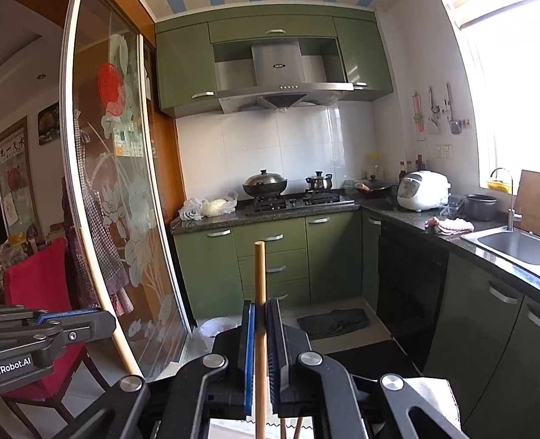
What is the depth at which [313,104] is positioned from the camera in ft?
6.885

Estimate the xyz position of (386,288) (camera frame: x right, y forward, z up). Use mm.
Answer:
(720, 1457, -404)

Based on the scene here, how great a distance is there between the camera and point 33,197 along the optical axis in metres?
2.023

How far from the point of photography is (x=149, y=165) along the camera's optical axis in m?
1.461

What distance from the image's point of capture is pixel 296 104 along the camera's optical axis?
6.777ft

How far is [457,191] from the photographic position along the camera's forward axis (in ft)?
4.448

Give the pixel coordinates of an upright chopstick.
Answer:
[259, 271]

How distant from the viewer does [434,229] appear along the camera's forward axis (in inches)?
37.64

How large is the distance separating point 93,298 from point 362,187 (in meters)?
1.770

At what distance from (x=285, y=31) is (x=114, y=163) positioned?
5.029ft

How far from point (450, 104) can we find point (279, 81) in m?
1.208

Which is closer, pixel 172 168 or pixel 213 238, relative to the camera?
pixel 213 238

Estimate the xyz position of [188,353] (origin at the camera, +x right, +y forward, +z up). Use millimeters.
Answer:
(-548, 1540, -894)

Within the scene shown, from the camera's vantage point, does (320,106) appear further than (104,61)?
Yes

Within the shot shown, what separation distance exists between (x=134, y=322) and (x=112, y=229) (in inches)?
16.31

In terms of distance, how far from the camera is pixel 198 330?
5.913 feet

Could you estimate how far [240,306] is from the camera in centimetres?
183.0

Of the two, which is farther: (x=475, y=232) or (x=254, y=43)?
(x=254, y=43)
